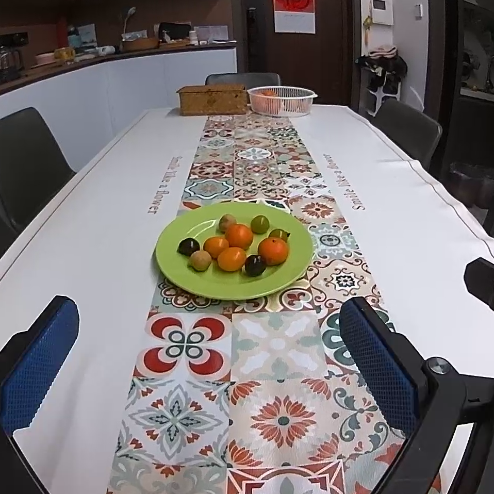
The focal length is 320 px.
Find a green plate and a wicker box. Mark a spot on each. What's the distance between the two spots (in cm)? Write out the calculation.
Green plate: at (199, 224), depth ≈ 49.8 cm
Wicker box: at (219, 99), depth ≈ 112.2 cm
Offset in the image plane ≈ 43.1 cm
Depth offset = 112.2 - 49.8 = 62.4 cm
Distance = √(offset in the image plane² + depth offset²) = √(43.1² + 62.4²) = 75.8 cm
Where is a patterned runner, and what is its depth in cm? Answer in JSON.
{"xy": [251, 422], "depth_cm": 23.5}
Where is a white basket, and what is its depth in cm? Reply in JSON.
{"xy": [291, 101], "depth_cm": 103.4}
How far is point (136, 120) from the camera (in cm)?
117.1
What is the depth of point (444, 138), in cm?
165.6
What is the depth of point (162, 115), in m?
1.214
